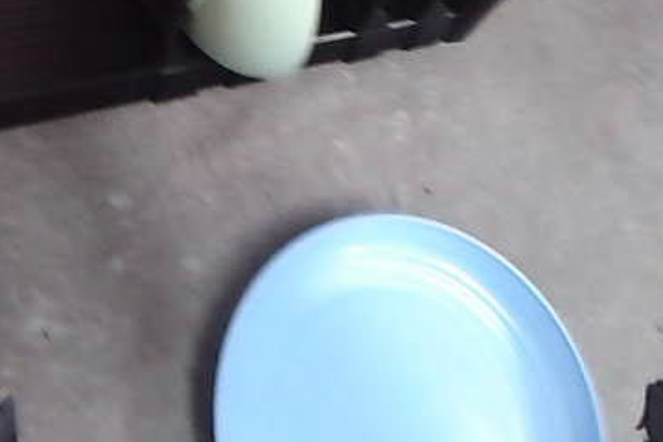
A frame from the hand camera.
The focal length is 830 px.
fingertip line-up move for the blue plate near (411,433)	Right: 36 mm, down: 164 mm
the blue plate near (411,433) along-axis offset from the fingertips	224 mm
